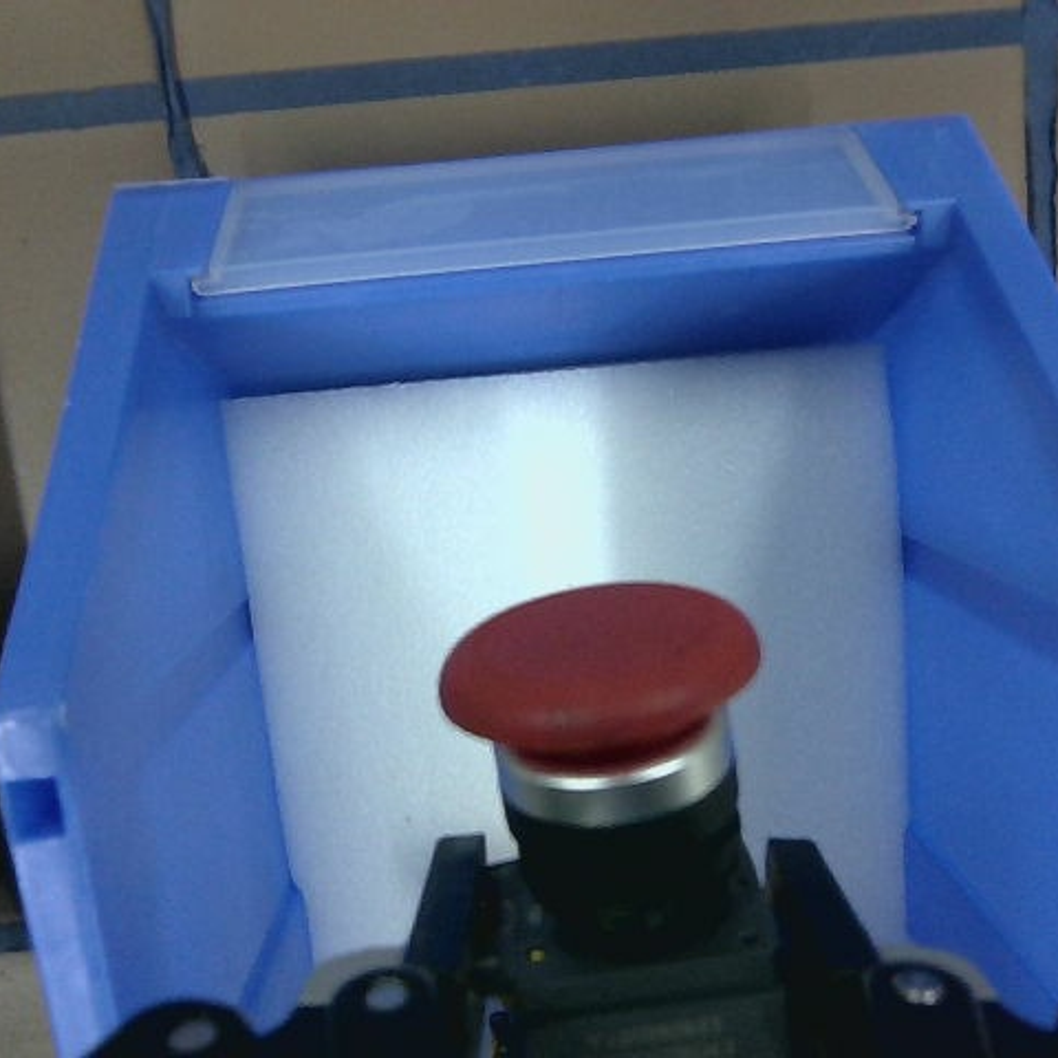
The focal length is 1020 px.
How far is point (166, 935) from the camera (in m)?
0.194
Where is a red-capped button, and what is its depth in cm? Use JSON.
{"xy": [605, 673], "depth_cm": 13.6}
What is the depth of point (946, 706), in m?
0.255
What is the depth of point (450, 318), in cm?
23.2
